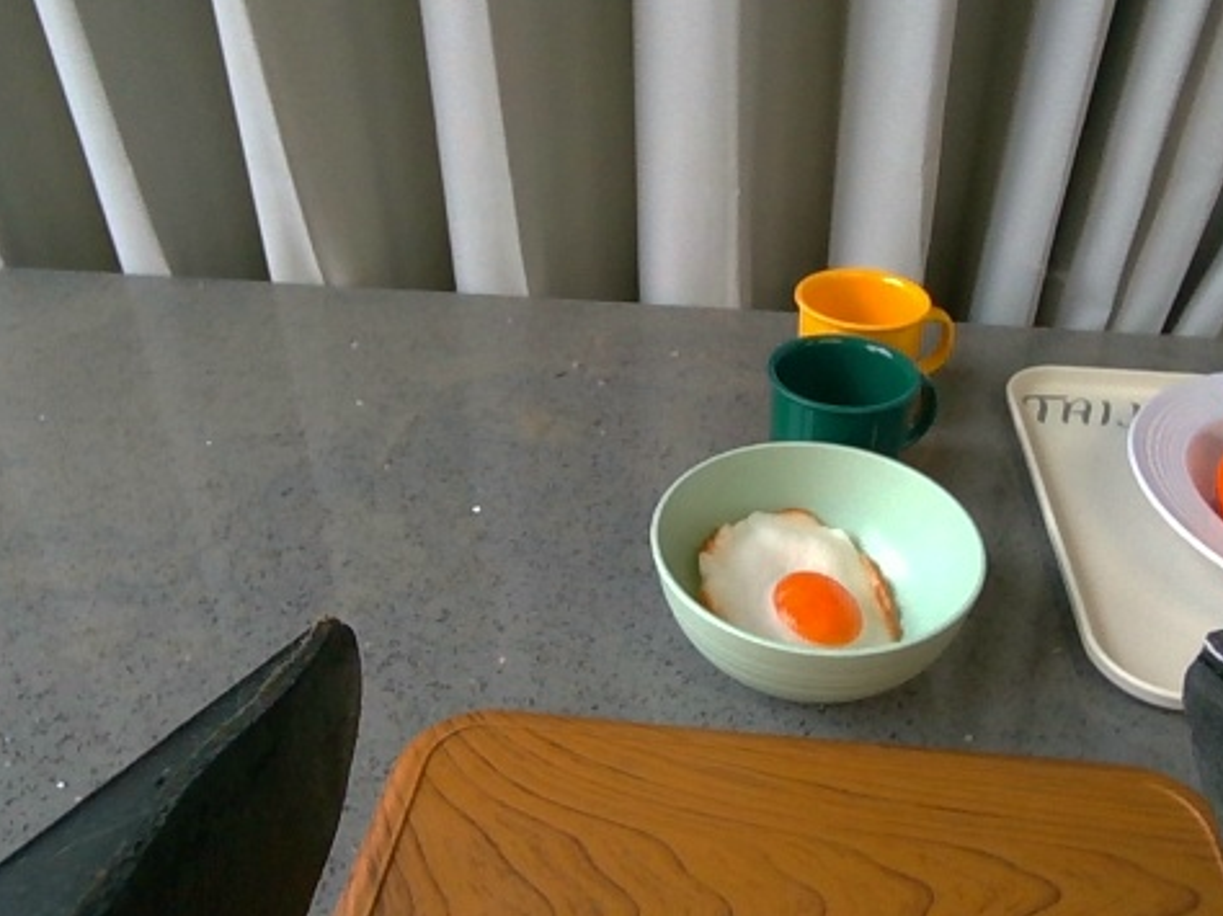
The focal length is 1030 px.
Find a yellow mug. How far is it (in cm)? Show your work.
Location: (865, 303)
Edges: (799, 288), (954, 337)
Apparent size = sqrt((954 - 799)**2 + (337 - 288)**2) = 163 px
Actual size ~ 9.6 cm
Depth = focal length * actual size / apparent size = 1030 * 9.6 / 163 = 60.7 cm
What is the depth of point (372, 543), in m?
0.49
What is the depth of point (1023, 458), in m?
0.56
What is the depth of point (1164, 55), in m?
0.57
